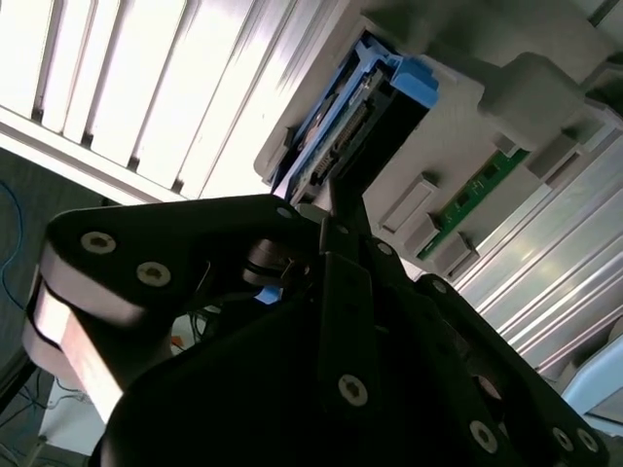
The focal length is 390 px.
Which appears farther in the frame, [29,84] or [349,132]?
[29,84]

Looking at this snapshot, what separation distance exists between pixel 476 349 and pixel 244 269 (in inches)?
2.79

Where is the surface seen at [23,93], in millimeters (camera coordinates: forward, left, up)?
(295, 222, 107)

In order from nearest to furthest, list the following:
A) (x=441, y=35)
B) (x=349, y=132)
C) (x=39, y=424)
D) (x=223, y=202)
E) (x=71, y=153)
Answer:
(x=223, y=202), (x=349, y=132), (x=441, y=35), (x=71, y=153), (x=39, y=424)

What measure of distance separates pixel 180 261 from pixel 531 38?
0.935ft

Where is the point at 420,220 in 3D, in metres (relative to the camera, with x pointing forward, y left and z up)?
(0.329, -0.093, 0.009)

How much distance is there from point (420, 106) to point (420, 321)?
82mm

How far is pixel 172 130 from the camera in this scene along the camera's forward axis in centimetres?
30.8

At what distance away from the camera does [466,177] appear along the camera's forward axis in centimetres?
31.1

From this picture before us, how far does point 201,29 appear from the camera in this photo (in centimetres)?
26.8

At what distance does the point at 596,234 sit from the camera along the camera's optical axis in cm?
34.1

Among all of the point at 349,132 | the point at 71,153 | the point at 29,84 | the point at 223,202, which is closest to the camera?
the point at 223,202

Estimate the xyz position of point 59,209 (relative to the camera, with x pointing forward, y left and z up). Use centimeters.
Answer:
(130.9, 86.1, 7.5)

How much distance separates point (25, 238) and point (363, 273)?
1.644m

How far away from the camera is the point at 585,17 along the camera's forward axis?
0.826ft

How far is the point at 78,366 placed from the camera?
0.078m

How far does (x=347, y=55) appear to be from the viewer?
24.0 centimetres

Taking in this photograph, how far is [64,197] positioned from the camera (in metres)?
1.286

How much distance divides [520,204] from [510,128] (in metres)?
0.197

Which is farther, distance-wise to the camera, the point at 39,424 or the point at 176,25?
the point at 39,424

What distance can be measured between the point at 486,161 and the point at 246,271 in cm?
25.7

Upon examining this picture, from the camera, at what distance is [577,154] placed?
10.94 inches

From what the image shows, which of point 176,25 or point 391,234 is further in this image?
point 391,234
